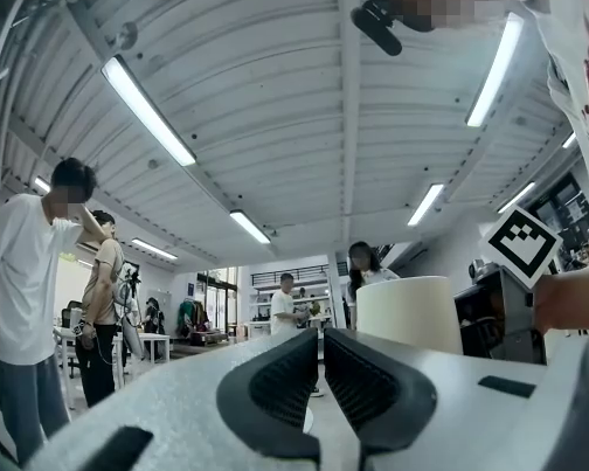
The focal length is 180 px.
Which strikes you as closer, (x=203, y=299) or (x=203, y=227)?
(x=203, y=227)

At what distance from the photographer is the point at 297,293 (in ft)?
13.546

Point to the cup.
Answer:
[408, 311]

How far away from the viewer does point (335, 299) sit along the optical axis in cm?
398.1

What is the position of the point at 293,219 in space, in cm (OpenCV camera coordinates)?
(-1.5, -33.6, 361.0)

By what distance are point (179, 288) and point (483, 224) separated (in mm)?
9233

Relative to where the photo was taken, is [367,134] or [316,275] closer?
[367,134]

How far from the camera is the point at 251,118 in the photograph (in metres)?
1.709

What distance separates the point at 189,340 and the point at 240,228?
4664 mm

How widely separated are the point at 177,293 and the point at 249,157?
18.621 feet

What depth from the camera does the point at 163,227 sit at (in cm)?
350.9

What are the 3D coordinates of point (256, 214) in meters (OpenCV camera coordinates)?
(-0.730, -0.404, 3.382)

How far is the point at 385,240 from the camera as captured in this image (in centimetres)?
432.5

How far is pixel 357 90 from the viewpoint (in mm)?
1281

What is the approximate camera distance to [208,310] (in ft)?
19.101

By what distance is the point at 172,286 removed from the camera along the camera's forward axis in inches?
210.87

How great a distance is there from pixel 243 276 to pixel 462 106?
6318mm

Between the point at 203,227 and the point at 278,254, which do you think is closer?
the point at 203,227
